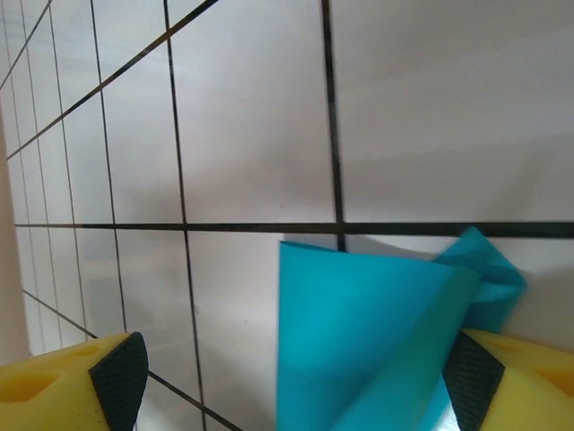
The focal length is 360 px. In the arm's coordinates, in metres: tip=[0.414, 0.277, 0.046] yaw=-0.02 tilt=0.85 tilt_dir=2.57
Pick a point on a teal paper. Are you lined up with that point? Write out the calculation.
Teal paper: pixel (369, 323)
Spot straight below the gripper: (353, 323)
Offset right in the picture: about 0.006 m
Offset up in the picture: about 0.001 m
Picture right, in the arm's axes = (cos(yaw), sin(yaw)) = (cos(-0.02), sin(-0.02)) = (1.000, -0.020)
Picture up, in the arm's axes = (-sin(yaw), cos(yaw)) = (0.020, 1.000)
Move = offset right * picture right + offset up * picture up = 0.006 * (1.000, -0.020) + 0.001 * (0.020, 1.000) = (0.006, 0.001) m
New position = tip + move = (0.414, 0.277) + (0.006, 0.001) = (0.420, 0.278) m
Length of the move = sqrt(0.006^2 + 0.001^2) = 0.006 m
Lined up (within 0.02 m)? 0.006 < 0.02, so yes
